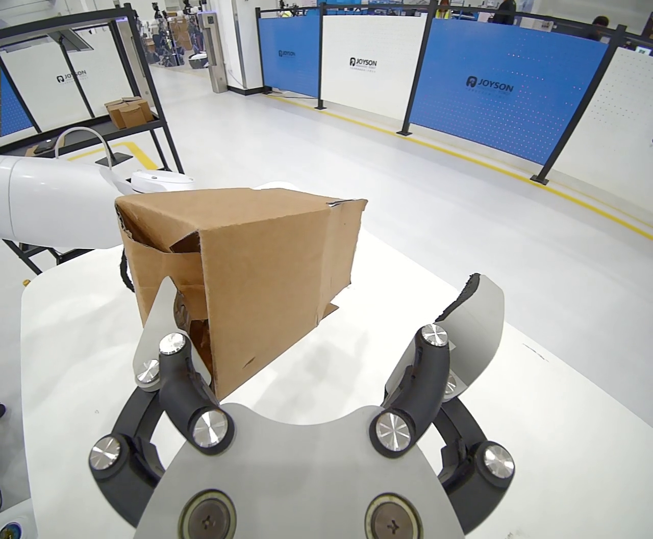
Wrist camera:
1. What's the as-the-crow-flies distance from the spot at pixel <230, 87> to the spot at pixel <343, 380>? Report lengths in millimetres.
around 4816 mm
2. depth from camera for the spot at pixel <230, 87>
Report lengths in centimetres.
around 385.4 cm
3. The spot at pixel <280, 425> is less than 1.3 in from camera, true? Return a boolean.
false
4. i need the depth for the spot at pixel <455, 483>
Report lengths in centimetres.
around 6.2 cm
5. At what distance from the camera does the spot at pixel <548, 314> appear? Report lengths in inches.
around 42.2 in
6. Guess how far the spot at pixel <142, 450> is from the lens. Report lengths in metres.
around 0.070 m
